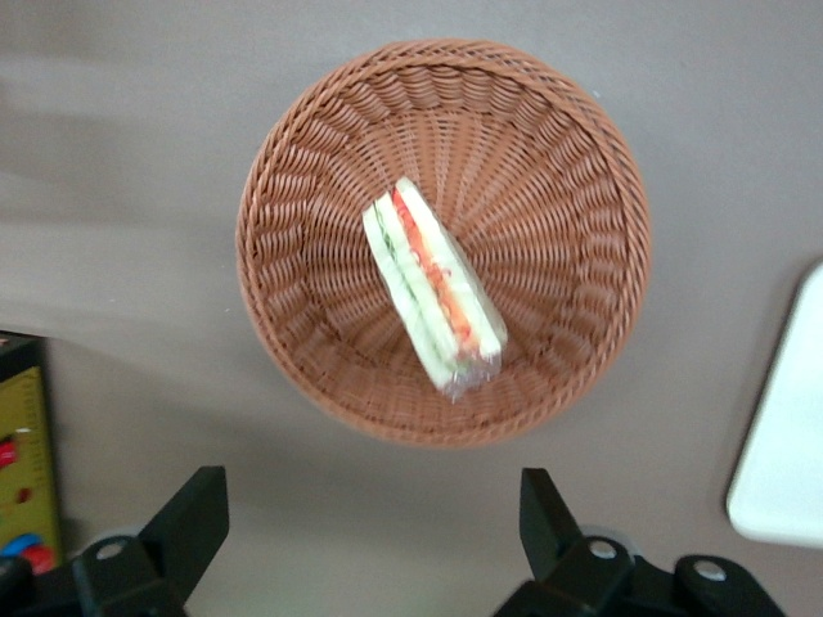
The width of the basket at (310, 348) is 11.3 in.
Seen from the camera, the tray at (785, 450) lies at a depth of 17.2 in.
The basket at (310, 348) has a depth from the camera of 15.9 in.
